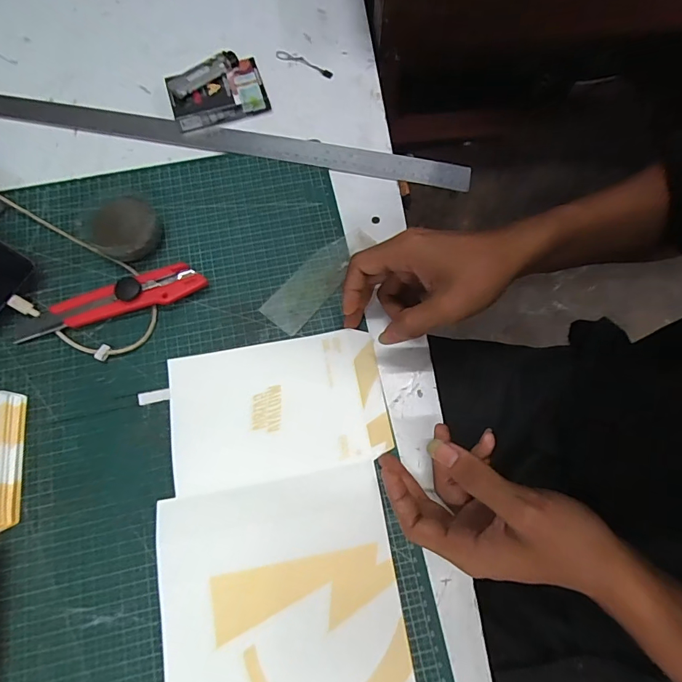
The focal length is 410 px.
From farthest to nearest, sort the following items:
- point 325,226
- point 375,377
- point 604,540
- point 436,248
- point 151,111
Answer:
point 151,111 → point 325,226 → point 375,377 → point 436,248 → point 604,540

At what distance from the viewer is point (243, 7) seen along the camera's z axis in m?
0.489

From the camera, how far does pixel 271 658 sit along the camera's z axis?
0.293 m

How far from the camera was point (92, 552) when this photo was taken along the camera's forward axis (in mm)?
318

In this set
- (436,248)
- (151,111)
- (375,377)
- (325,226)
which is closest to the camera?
(436,248)

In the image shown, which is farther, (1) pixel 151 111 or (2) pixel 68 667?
(1) pixel 151 111

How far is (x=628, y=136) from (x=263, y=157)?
3.870 feet

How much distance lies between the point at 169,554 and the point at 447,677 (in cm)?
22.3

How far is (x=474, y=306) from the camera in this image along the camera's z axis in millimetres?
291

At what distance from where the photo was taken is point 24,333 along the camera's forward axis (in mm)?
369

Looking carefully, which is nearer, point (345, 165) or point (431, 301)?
point (431, 301)

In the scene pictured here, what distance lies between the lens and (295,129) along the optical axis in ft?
1.451

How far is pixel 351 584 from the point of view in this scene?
308 millimetres

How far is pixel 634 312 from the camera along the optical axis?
3.562 ft

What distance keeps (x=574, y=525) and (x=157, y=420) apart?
31.1 cm

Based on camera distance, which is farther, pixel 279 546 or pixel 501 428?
pixel 501 428

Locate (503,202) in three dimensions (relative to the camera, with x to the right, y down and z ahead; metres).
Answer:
(0.481, -0.408, 1.222)

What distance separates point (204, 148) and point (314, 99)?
0.133 metres

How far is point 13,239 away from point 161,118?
19.5 centimetres

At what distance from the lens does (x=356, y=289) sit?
13.01 inches

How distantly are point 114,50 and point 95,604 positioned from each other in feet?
1.865

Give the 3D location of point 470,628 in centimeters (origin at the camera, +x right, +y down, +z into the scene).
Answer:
(9.7, 21.5, 30.9)

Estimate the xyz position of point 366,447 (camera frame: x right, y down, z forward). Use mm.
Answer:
(21, 87, 339)
